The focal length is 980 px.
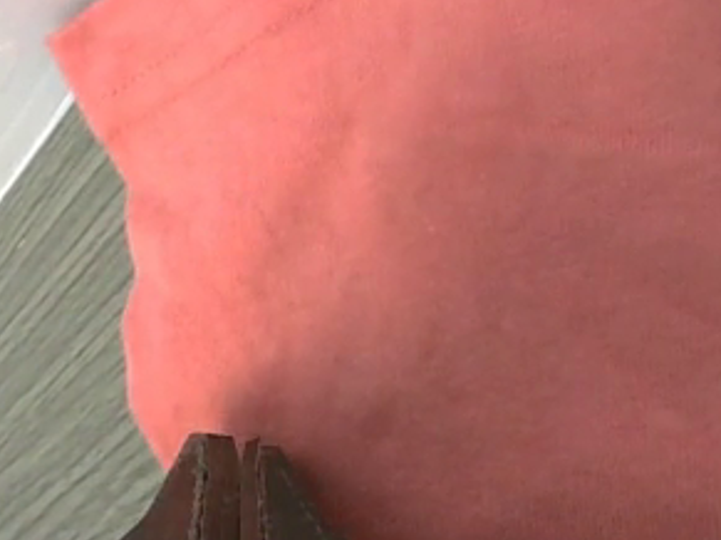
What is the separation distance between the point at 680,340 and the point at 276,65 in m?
0.071

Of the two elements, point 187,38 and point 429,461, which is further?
point 187,38

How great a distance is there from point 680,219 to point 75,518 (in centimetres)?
13.9

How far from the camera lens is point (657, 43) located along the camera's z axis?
11.1cm

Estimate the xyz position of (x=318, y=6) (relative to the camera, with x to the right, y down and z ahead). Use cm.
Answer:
(-0.6, -3.7, 14.1)

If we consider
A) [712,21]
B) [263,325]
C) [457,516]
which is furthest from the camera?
[263,325]

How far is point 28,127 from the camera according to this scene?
19.1 cm

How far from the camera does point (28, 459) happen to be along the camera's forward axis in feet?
0.678

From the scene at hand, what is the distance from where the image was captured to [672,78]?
0.360 feet

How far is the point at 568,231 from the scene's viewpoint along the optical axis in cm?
11.8

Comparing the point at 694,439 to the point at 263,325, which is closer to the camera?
the point at 694,439

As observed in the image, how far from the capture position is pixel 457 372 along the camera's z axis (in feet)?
0.421

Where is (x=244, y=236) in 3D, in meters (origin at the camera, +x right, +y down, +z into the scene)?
(-0.018, -0.005, 0.151)

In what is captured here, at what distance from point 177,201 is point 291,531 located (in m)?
0.074

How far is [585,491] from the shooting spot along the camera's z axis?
0.386ft

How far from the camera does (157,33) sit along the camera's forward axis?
0.517 ft

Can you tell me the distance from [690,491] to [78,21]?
0.397 feet

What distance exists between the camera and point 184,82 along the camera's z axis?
6.17 inches

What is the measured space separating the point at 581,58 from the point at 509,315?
0.031m

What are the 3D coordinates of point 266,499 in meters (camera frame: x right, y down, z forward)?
(-0.011, 0.027, 0.111)

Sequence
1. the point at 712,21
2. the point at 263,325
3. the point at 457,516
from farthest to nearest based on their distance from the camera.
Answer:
the point at 263,325, the point at 457,516, the point at 712,21
